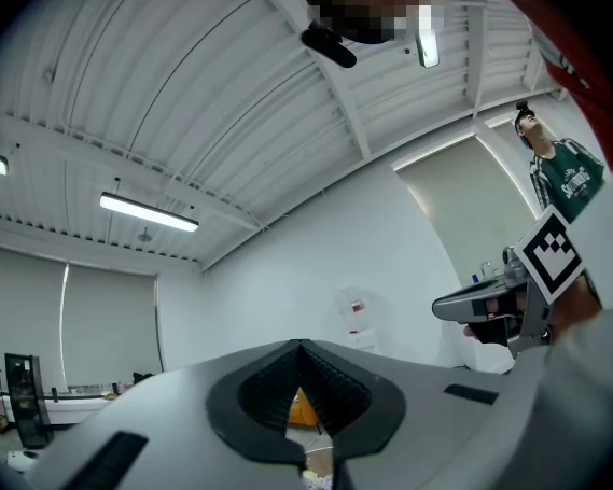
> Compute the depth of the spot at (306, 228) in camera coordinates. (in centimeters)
That's 222.3 centimeters.
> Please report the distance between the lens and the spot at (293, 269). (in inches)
86.1 inches or so.
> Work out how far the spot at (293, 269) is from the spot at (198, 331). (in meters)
Somewhere around 2.355 meters.
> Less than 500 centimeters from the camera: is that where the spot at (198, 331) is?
yes
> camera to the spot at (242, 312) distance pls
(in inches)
The depth is 97.6 inches.
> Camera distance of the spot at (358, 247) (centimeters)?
Maybe 183.4 centimeters.
